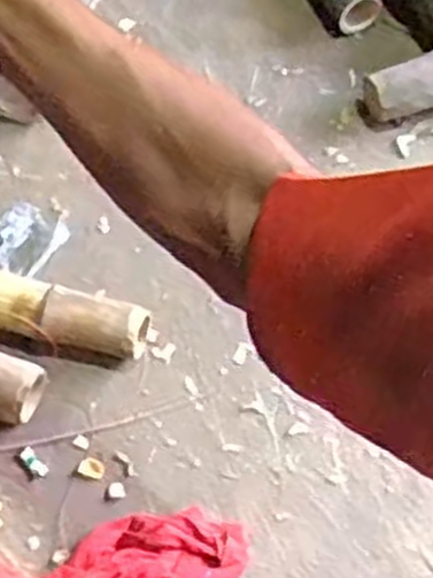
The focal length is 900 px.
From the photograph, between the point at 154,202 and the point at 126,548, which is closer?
the point at 154,202

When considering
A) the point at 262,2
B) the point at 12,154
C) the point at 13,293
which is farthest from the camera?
the point at 262,2

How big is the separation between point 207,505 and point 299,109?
44.6 cm

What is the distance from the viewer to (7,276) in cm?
84.0

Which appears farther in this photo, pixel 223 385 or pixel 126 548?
pixel 223 385

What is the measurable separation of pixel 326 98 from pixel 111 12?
0.28 meters

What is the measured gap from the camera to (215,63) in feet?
3.35

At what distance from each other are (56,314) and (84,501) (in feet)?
0.53

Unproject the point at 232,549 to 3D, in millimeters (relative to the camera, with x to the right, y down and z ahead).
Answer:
(14, 214, 745)

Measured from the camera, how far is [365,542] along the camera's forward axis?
755 millimetres

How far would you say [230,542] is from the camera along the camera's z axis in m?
0.75

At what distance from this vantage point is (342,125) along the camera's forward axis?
0.96 meters

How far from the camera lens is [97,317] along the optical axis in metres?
0.80

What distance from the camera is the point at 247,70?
1.00m

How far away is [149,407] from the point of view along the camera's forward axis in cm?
81.1

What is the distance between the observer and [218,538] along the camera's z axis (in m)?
0.74

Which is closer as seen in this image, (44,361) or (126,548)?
(126,548)

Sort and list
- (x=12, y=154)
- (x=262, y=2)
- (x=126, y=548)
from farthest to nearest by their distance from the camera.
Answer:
(x=262, y=2) > (x=12, y=154) > (x=126, y=548)

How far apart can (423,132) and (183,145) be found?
572 millimetres

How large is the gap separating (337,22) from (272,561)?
597mm

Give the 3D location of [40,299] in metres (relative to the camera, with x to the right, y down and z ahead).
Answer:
(-0.155, 0.009, 0.806)

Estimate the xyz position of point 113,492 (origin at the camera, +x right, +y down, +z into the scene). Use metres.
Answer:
(-0.087, 0.172, 0.773)

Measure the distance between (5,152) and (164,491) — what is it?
384 millimetres
